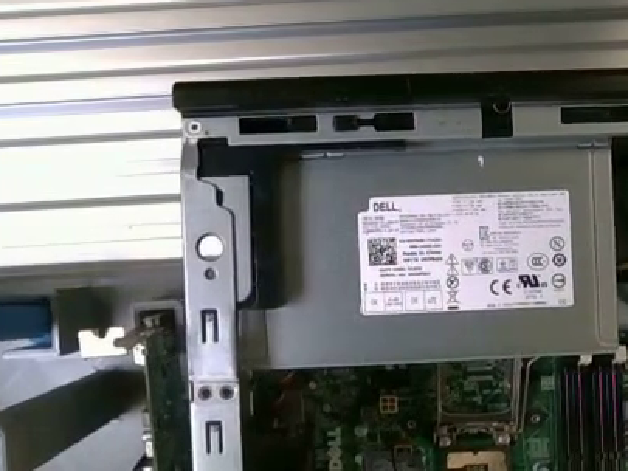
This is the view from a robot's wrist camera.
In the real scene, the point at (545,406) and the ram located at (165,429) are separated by 21.9 centimeters, point to point.
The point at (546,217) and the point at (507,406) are 17.0 centimeters apart.
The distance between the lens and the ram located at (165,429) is 31.2 centimeters.
